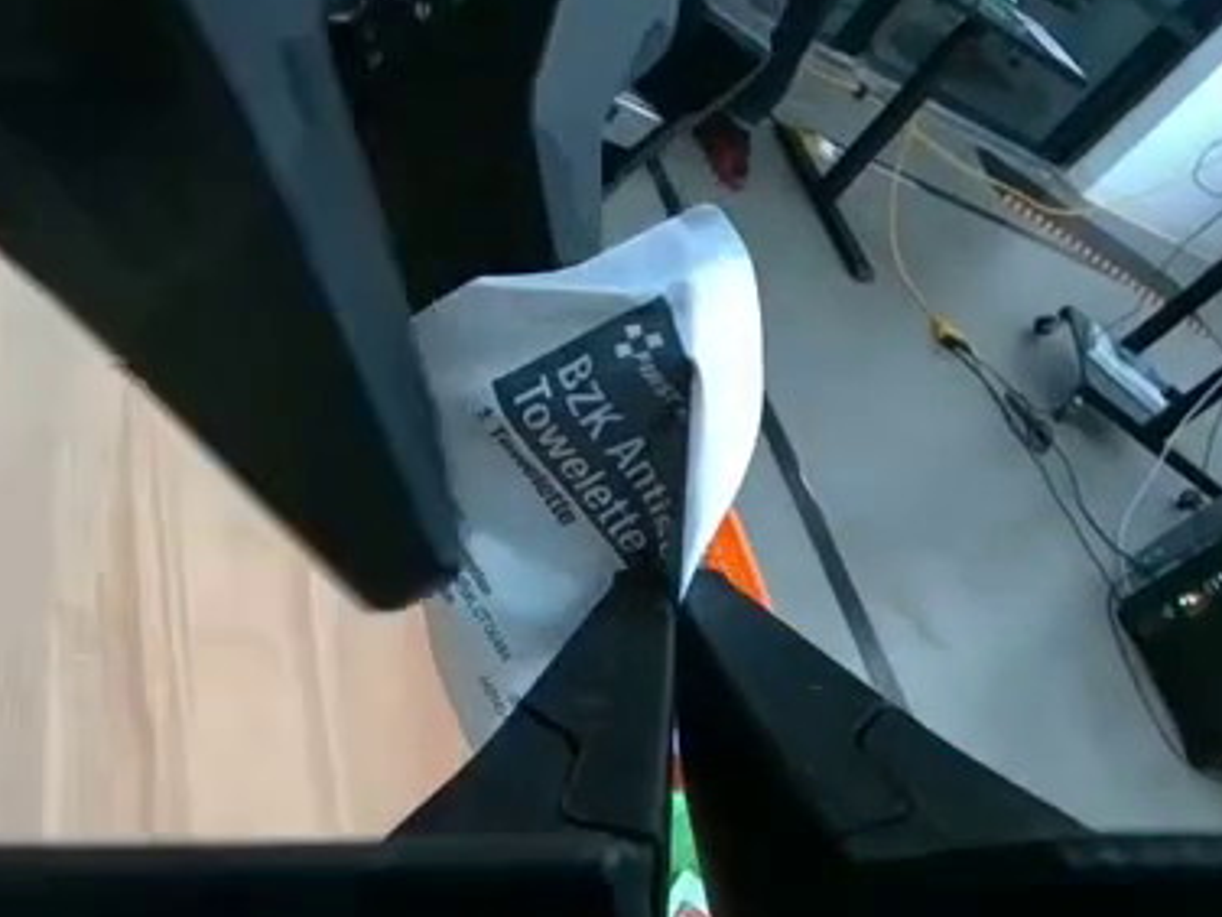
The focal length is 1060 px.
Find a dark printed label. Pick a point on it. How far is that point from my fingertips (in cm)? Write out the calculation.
Where the fingertips would meet: at (684, 608), depth ≈ 10.9 cm
Dark printed label: at (596, 408), depth ≈ 10.8 cm
Forward = object depth − fingertip depth = 10.8 − 10.9 = -0.1 cm
Right of the fingertips ≈ -0.9 cm
Down from the fingertips ≈ -2.1 cm
Total distance = √(forward² + right² + down²) = √((-0.1)² + (-0.9)² + (-2.1)²) = 2.3 cm
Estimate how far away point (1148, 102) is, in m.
4.817
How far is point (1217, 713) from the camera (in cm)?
246.0
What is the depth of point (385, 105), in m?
0.143
